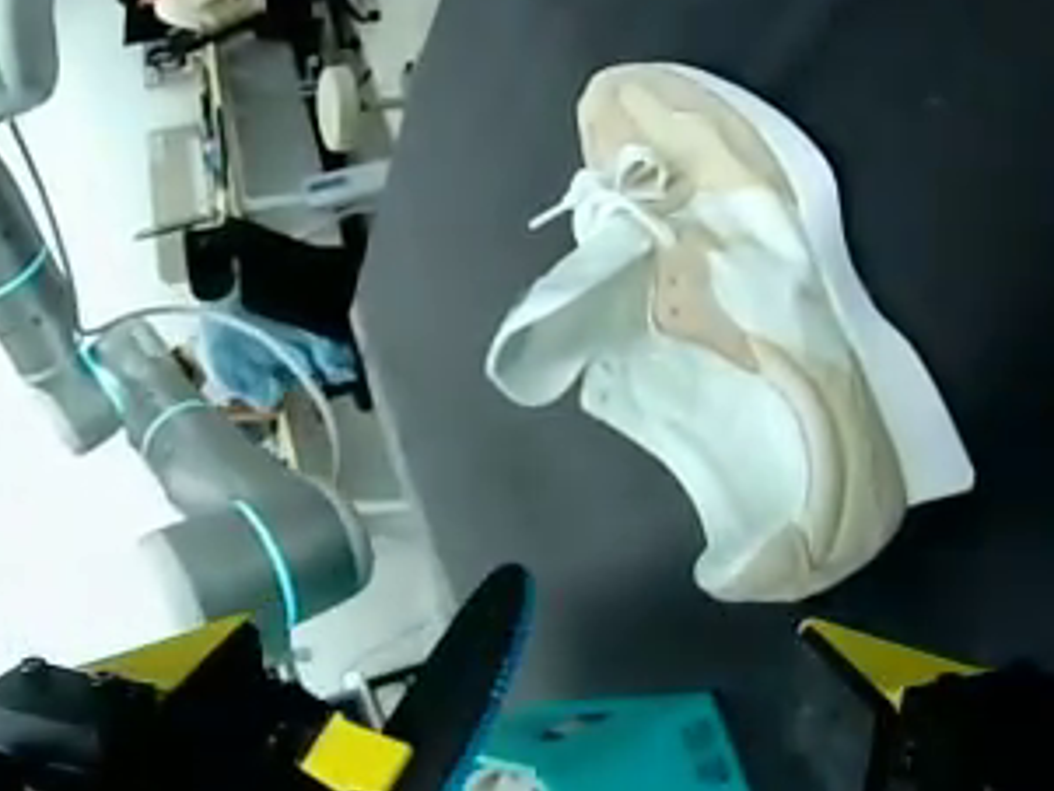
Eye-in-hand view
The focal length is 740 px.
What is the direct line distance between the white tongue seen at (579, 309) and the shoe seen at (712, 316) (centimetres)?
Roughly 5.1 centimetres in a straight line.
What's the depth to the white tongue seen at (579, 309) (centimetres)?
Depth: 28.0 centimetres.
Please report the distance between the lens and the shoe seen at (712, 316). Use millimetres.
Estimated at 275 millimetres.
